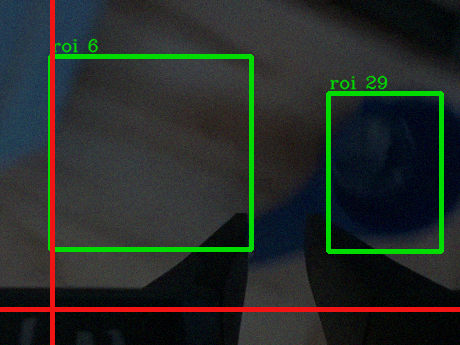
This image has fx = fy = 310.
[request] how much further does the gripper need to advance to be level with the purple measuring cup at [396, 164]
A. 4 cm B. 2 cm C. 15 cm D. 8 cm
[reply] D
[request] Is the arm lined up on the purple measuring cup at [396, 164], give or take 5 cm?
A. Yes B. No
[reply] B
